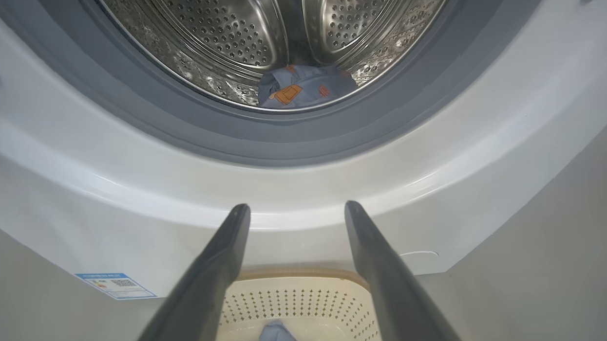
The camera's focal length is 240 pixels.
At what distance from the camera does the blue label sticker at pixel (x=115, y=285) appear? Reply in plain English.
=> The blue label sticker at pixel (x=115, y=285) is at a depth of 34.2 cm.
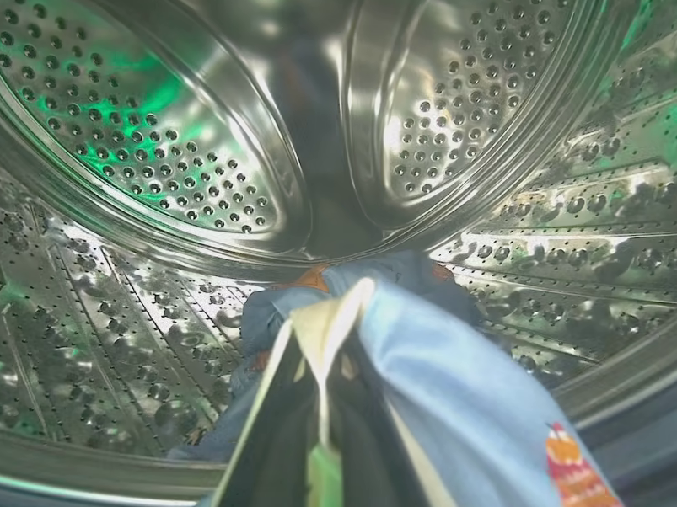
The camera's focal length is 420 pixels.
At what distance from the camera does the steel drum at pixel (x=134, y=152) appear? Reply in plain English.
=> The steel drum at pixel (x=134, y=152) is at a depth of 37.2 cm.
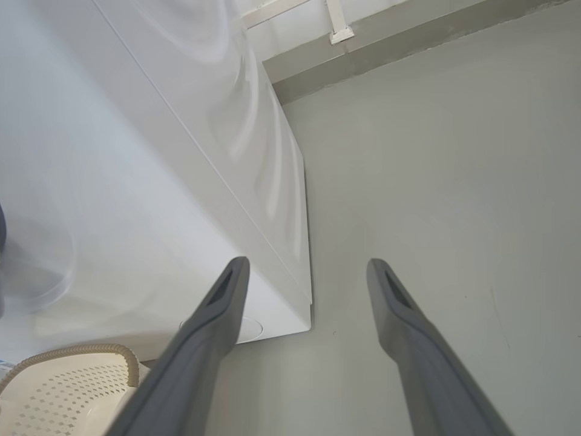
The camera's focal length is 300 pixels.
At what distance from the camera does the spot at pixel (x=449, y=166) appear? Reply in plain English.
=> The spot at pixel (x=449, y=166) is at a depth of 48.9 cm.
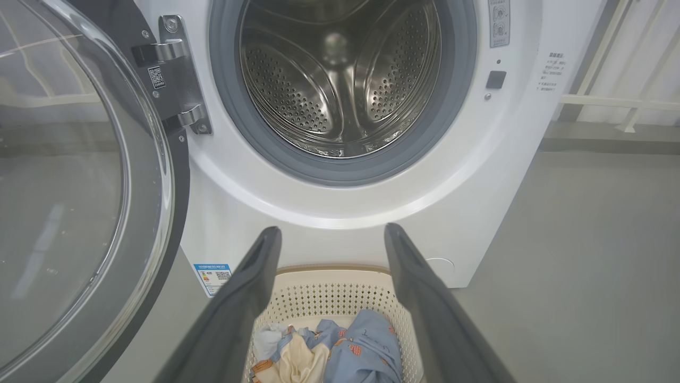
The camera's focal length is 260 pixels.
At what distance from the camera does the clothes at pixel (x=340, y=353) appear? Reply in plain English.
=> The clothes at pixel (x=340, y=353) is at a depth of 40.1 cm.
